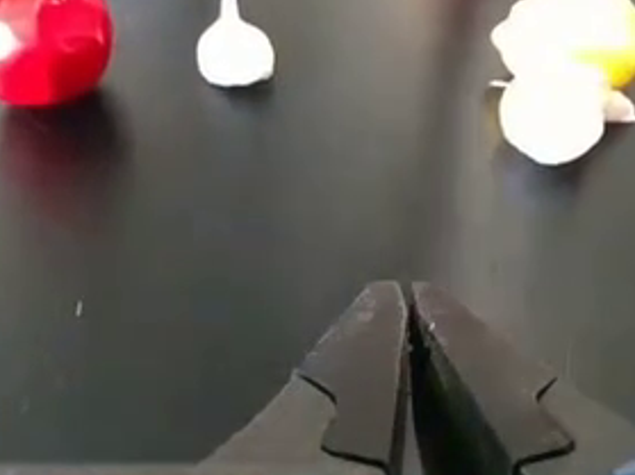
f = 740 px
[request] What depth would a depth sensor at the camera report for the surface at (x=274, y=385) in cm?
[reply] 24.6 centimetres
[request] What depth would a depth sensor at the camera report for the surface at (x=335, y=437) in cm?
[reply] 6.3 centimetres
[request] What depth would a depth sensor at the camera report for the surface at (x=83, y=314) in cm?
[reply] 26.5 centimetres
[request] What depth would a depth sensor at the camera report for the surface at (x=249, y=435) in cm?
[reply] 6.5 centimetres
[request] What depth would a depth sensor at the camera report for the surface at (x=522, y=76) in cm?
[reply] 30.5 centimetres
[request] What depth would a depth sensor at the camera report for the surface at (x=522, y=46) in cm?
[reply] 32.6 centimetres
